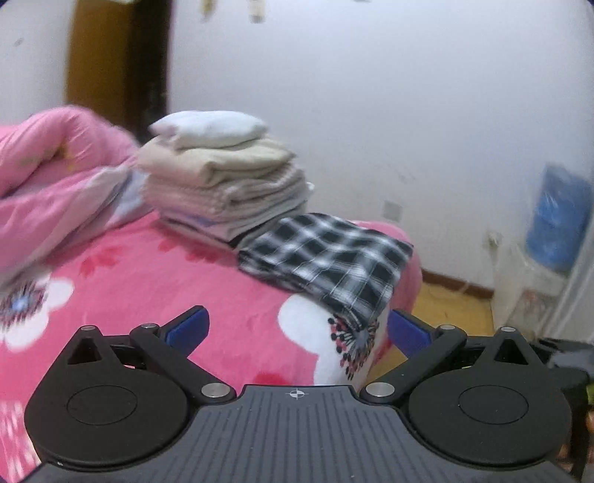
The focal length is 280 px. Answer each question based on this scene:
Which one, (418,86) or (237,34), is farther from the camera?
(237,34)

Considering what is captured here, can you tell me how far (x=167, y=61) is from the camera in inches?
62.65

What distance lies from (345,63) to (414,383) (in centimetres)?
133.9

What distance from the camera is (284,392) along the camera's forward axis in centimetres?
6.1

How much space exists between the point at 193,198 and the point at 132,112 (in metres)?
2.577

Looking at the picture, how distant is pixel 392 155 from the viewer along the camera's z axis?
1.143 metres

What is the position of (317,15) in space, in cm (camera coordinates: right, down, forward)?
(9.7, -111.9, 101.5)

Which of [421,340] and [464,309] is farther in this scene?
[464,309]

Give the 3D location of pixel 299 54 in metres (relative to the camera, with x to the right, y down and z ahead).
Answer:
(0.012, -0.942, 1.149)

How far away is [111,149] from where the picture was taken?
56.6 centimetres

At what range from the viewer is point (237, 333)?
30.9cm

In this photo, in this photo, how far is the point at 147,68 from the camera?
1.866 metres

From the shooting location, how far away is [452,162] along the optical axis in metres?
1.017

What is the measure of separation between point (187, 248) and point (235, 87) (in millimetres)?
1297

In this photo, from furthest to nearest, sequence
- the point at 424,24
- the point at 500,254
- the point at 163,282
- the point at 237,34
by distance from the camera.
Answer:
1. the point at 237,34
2. the point at 500,254
3. the point at 424,24
4. the point at 163,282

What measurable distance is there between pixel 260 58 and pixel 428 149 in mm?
997

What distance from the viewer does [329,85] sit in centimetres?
114.8

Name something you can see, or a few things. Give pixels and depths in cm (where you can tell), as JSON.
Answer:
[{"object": "folded black-and-white checked garment", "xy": [330, 260], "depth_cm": 41.5}, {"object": "blue bag", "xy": [561, 216]}, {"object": "pink flowered bed", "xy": [156, 297], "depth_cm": 36.3}, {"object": "bunched pink quilt", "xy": [48, 175]}]
